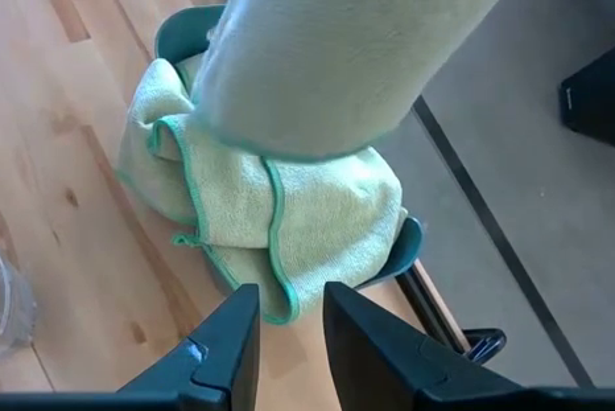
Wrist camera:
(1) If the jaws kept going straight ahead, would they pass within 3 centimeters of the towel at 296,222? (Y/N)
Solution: N
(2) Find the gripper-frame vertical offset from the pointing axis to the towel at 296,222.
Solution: 4.9 centimeters down
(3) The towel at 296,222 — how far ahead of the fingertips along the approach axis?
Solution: 20.7 centimeters
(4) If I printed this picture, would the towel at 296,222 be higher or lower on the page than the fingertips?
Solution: higher
